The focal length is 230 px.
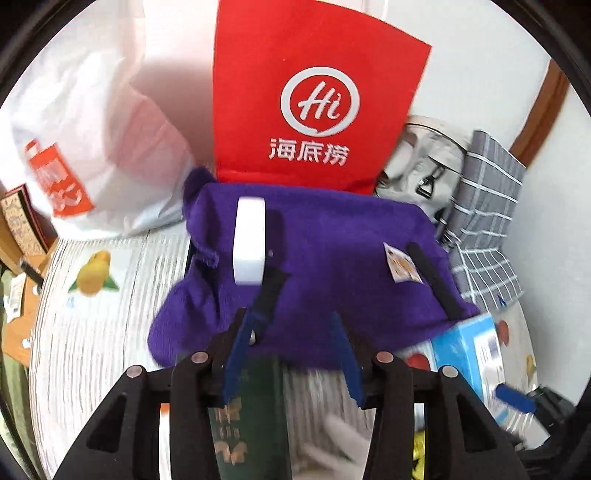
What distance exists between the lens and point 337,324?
0.343ft

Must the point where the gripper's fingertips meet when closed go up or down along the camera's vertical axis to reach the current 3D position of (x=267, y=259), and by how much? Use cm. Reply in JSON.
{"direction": "up", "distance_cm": 3.1}

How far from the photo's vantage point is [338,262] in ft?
0.902

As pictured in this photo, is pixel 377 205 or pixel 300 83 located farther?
pixel 377 205

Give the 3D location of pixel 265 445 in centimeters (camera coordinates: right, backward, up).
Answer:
(-1.7, -11.1, -12.5)

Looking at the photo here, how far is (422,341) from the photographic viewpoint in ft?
0.670

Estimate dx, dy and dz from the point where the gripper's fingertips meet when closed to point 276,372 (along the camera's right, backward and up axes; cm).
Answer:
(-1.0, -1.3, -4.6)

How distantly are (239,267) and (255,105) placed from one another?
167mm

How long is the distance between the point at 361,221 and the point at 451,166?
0.585 feet

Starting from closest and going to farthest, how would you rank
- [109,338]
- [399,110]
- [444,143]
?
1. [109,338]
2. [399,110]
3. [444,143]

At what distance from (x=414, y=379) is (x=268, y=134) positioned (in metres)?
0.252

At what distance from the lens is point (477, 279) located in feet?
0.951

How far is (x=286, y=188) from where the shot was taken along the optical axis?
0.284 m

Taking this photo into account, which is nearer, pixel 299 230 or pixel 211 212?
pixel 211 212

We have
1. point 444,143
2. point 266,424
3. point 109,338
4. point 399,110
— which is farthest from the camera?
point 444,143

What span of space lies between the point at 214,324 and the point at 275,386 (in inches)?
3.72

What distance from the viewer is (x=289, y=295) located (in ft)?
0.785

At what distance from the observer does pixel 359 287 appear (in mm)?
260

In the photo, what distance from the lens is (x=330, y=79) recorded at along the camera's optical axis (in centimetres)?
17.5

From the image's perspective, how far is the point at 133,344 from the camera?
0.178 m

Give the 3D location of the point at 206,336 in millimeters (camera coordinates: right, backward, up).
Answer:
(-78, -189, -73)

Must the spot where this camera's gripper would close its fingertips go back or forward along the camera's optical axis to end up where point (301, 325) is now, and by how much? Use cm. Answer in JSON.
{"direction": "forward", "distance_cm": 9.3}

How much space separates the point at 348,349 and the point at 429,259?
270mm

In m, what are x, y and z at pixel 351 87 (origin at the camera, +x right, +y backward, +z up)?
(0.061, -0.182, 0.175)

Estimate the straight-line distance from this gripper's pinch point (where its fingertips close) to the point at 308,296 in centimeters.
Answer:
11.5

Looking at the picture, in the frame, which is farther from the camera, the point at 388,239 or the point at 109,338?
the point at 388,239

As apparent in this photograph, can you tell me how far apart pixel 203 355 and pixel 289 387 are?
14.6cm
